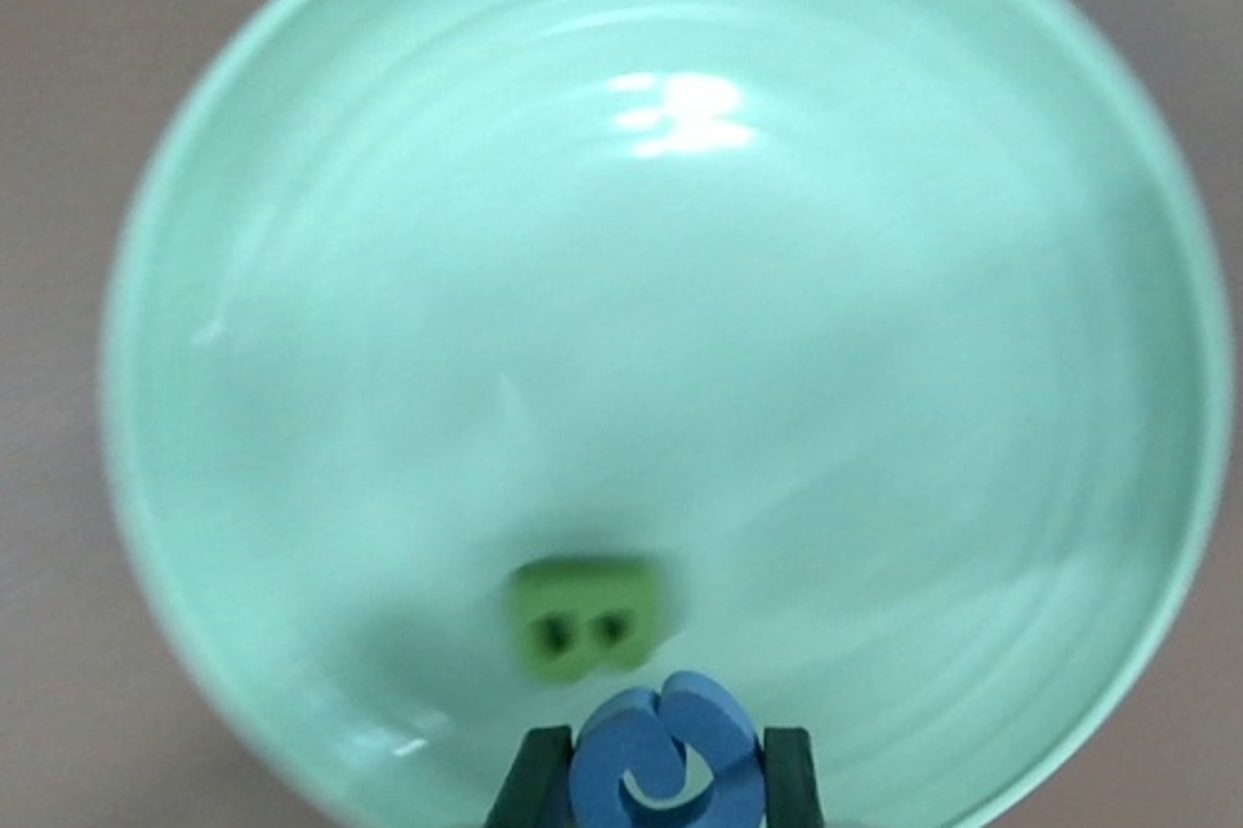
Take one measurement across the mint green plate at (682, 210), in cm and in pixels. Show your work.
Real size ~ 19.2 cm
Edge pixels: (106, 343), (1226, 354)
Size in pixels = sqrt((1226 - 106)**2 + (354 - 343)**2) = 1120 px
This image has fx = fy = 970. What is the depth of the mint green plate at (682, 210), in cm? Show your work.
Distance = focal length * real size / size in pixels = 970 * 19.2 / 1120 = 16.6 cm
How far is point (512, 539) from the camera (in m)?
0.200
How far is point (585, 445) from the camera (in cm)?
19.5
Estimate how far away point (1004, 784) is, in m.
0.195
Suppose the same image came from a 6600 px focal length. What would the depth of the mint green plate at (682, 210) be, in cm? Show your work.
Distance = focal length * real size / size in pixels = 6600 * 19.2 / 1120 = 113.1 cm
